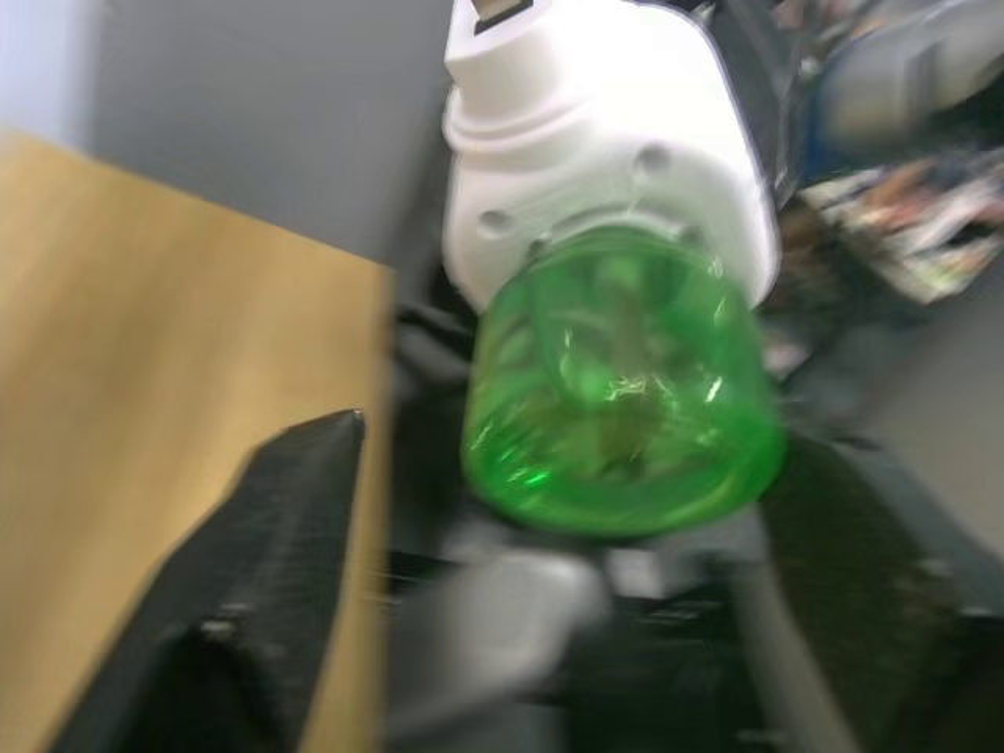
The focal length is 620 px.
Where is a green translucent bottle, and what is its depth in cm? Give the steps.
Location: (622, 419)
Edges: (571, 238), (644, 533)
Size in the image = √((644 - 571)² + (533 - 238)²) = 304 px
Actual size ≈ 4.4 cm
Depth = focal length · actual size / size in the image = 620 · 4.4 / 304 = 9.0 cm
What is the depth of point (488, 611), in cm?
40.4
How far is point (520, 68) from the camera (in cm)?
8.6
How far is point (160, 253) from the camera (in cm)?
45.7
